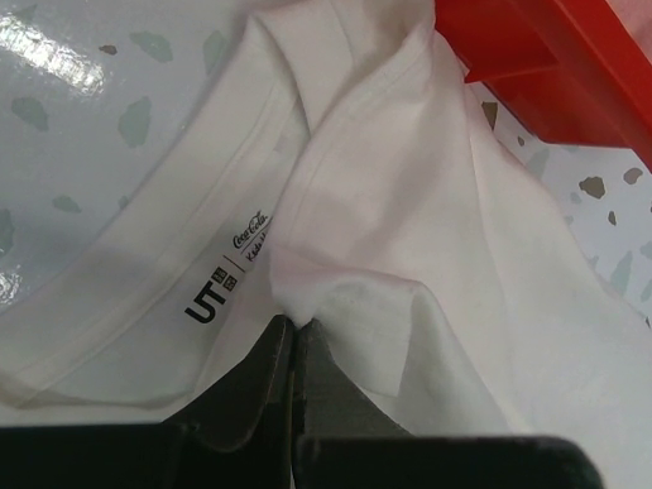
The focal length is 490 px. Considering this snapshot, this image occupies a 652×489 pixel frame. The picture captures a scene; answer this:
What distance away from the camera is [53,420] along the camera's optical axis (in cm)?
16.8

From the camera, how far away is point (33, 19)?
147 mm

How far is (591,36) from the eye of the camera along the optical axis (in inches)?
5.22

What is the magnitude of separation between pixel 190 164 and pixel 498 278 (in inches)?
5.66

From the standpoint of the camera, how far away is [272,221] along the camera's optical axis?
7.29 inches

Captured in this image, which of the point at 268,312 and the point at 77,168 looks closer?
the point at 77,168

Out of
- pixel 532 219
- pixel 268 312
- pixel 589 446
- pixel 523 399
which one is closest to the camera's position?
pixel 268 312

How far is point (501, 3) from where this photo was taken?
0.491 feet

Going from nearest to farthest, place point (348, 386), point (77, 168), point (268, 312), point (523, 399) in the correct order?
point (348, 386)
point (77, 168)
point (268, 312)
point (523, 399)

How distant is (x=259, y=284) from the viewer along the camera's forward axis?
185 millimetres

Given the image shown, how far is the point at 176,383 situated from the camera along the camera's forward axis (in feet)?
0.603

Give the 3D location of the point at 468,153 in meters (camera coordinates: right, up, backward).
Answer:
(0.057, 0.036, -0.197)

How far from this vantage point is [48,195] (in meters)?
0.157

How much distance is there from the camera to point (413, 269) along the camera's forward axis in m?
0.203

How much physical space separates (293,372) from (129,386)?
0.338 ft

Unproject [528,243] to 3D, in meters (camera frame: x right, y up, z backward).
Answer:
(0.094, 0.001, -0.227)

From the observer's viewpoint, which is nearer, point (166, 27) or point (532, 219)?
point (166, 27)

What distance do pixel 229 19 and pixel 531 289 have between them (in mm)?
180

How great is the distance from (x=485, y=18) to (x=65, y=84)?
0.452 feet

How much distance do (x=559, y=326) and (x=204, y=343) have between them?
0.178 m

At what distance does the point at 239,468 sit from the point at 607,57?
14.4 cm

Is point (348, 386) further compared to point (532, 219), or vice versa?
point (532, 219)

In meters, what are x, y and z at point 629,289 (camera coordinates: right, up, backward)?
(0.171, -0.026, -0.275)
